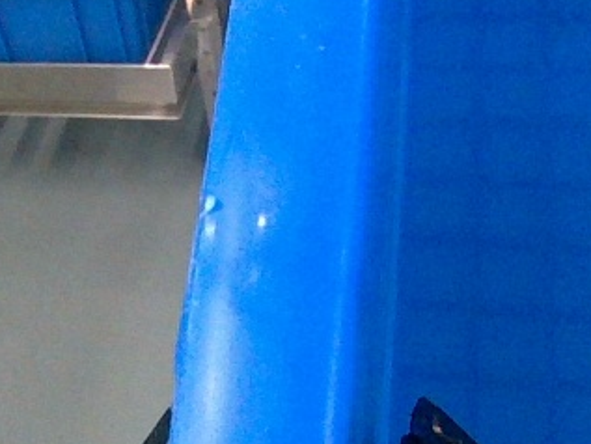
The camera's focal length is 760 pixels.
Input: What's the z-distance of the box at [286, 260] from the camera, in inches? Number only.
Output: 2.8
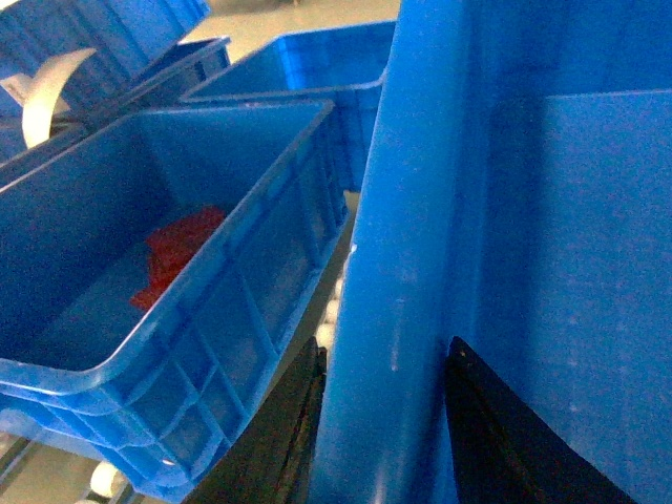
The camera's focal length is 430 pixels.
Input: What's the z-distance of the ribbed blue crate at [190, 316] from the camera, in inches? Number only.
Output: 11.6
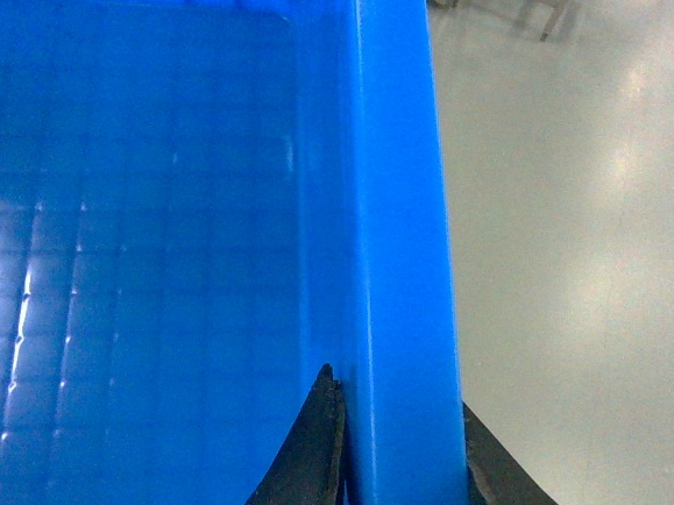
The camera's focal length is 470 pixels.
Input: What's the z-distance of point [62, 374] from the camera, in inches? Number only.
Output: 8.3
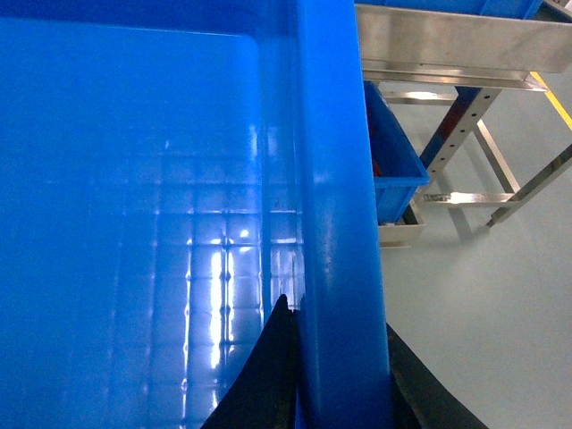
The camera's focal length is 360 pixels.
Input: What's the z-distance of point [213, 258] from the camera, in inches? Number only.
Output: 9.1
